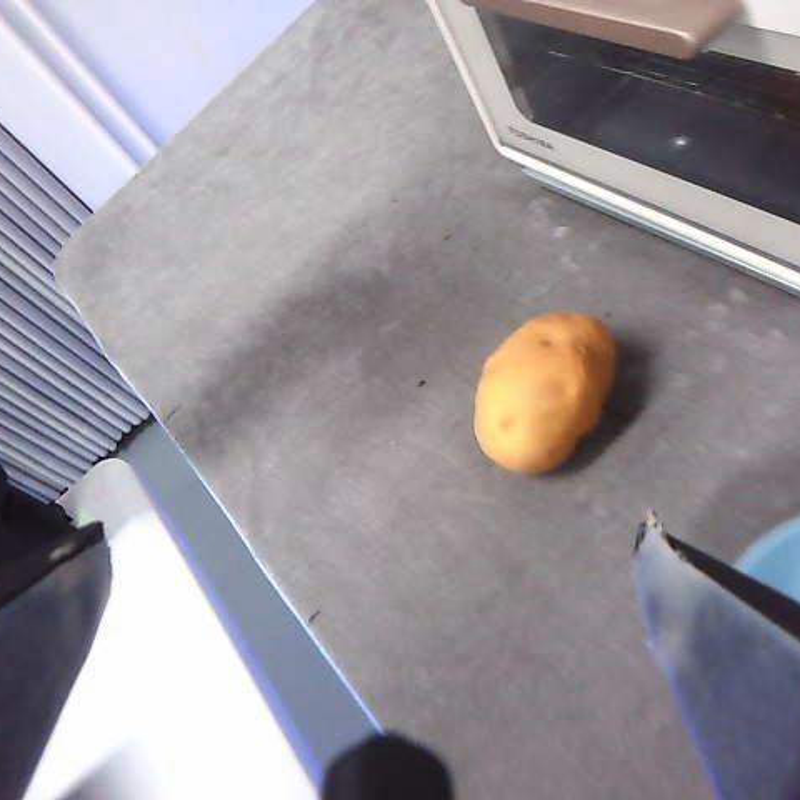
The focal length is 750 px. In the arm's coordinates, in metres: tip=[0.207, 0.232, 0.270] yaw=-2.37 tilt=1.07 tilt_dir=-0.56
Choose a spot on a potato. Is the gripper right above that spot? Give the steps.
Potato: at (545, 392)
Spot straight below the gripper: (606, 799)
Offset right in the image: about 0.011 m, ignoring height (the point only appears left of the landing spot because of the viewpoint)
Offset up in the image: about 0.173 m
Image right, in the arm's axes = (cos(yaw), sin(yaw)) = (cos(-2.37), sin(-2.37)) = (-0.717, -0.697)
Image up, in the arm's axes = (-sin(yaw), cos(yaw)) = (0.697, -0.717)
Move = offset right * image right + offset up * image up = 0.011 * (-0.717, -0.697) + 0.173 * (0.697, -0.717) = (0.113, -0.132) m
Goal = tip + move = (0.207, 0.232) + (0.113, -0.132) = (0.320, 0.100) m
Distance to move = sqrt(0.113^2 + (-0.132)^2) = 0.174 m
Lined up (within 0.02 m)? 0.174 >= 0.02, so no
